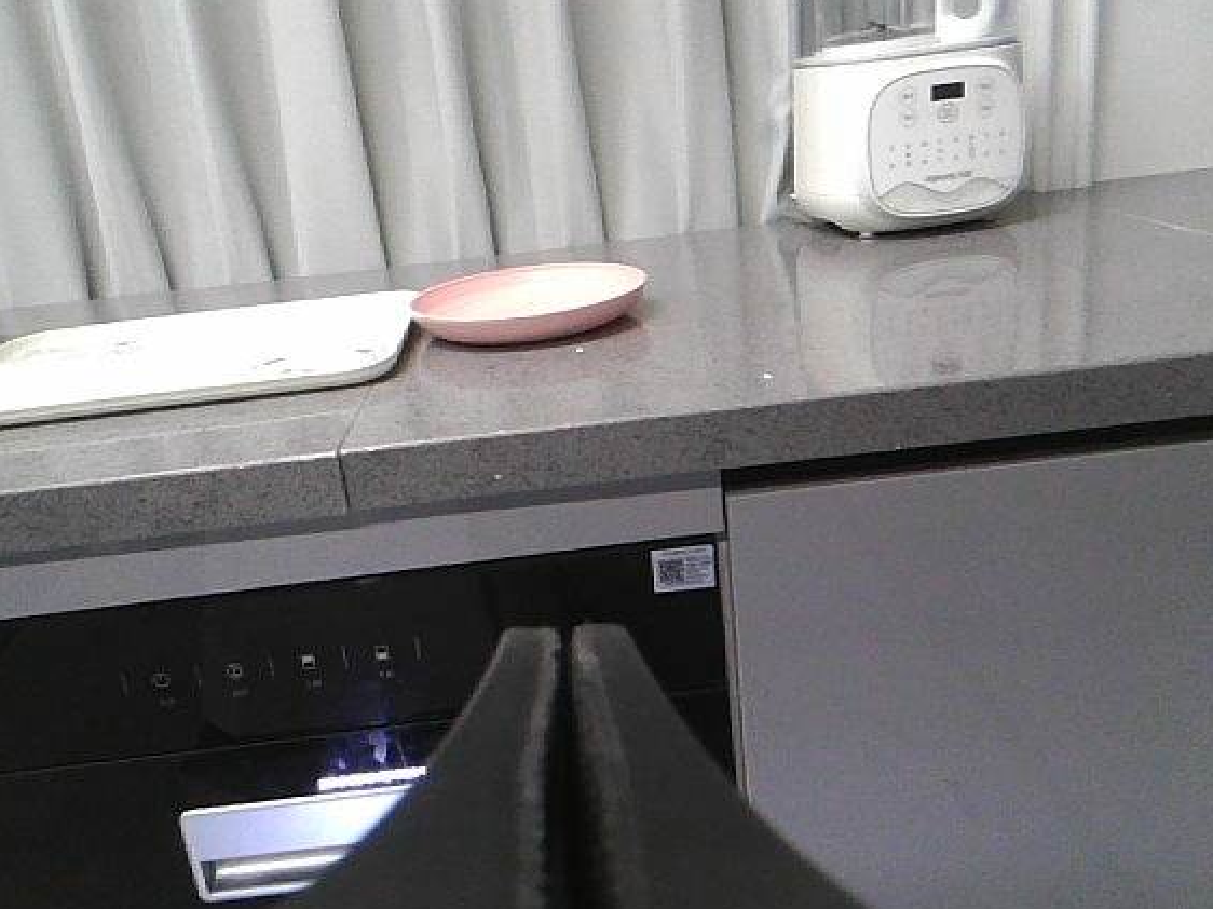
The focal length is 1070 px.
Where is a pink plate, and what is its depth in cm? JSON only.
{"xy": [521, 290], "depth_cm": 98.3}
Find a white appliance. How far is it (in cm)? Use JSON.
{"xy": [905, 83], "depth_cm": 99.8}
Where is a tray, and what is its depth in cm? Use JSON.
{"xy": [124, 370], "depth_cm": 87.9}
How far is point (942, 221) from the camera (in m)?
1.053
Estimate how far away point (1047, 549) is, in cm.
70.5
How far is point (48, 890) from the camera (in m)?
0.757
